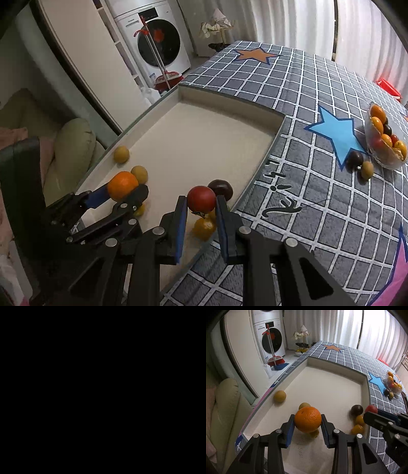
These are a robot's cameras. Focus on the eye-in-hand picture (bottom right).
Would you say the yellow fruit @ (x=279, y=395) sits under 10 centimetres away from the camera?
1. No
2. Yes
1
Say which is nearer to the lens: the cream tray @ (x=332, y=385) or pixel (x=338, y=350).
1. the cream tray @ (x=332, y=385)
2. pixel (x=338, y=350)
1
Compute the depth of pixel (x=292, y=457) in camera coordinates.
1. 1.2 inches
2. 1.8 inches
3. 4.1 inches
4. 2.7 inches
3
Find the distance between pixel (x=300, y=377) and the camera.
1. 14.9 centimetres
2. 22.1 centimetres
2
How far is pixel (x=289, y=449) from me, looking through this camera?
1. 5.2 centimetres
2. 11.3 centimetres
2
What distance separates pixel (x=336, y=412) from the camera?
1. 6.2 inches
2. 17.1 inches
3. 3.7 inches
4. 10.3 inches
1
